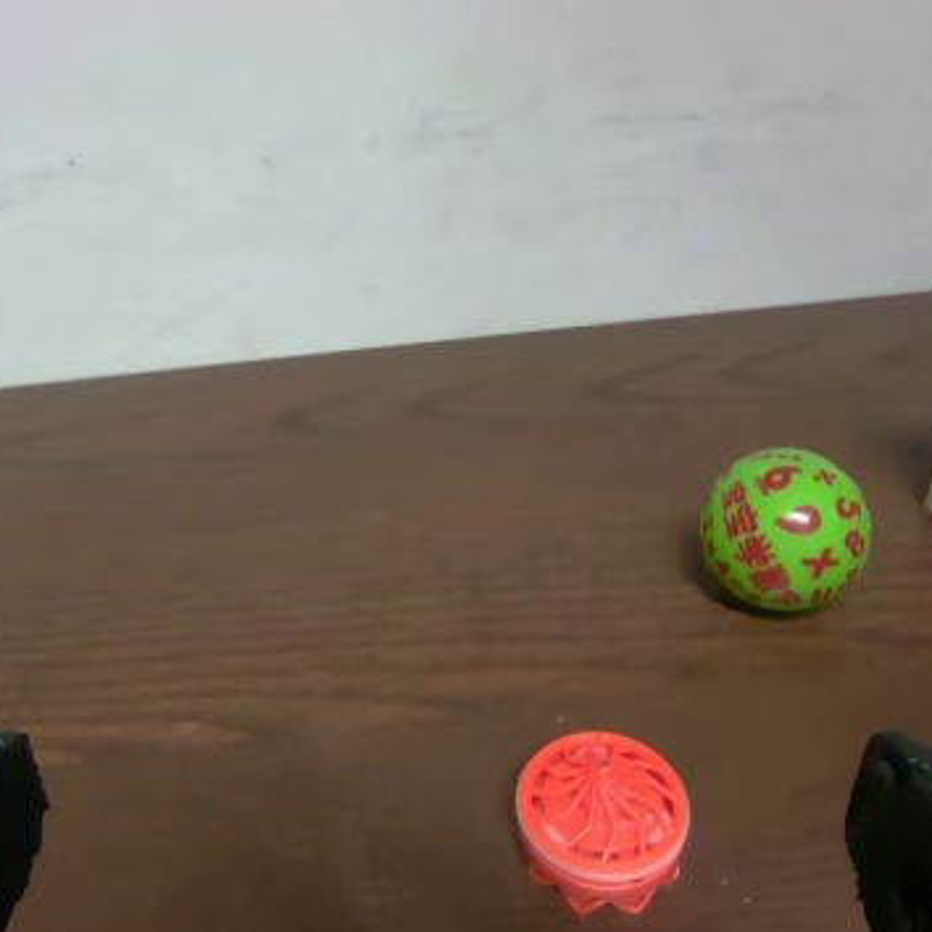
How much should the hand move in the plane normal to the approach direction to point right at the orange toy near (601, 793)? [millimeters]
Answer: Right: 53mm / down: 129mm.
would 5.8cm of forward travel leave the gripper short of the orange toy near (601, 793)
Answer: Yes.
